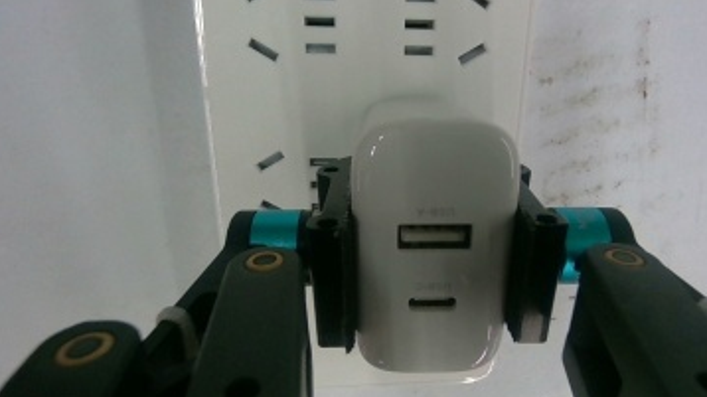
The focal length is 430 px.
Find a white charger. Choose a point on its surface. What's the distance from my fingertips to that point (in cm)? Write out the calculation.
Where the fingertips would meet: pixel (418, 241), depth ~ 11.2 cm
White charger: pixel (435, 160), depth ~ 6.7 cm
Forward = object depth - fingertip depth = 6.7 - 11.2 = -4.5 cm
Right of the fingertips ~ -0.1 cm
Down from the fingertips ~ -1.5 cm
Total distance = sqrt(forward**2 + right**2 + down**2) = sqrt((-4.5)**2 + (-0.1)**2 + (-1.5)**2) = 4.7 cm
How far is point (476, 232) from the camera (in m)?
0.07
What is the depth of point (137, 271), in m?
0.15
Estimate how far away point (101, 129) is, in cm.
13.8
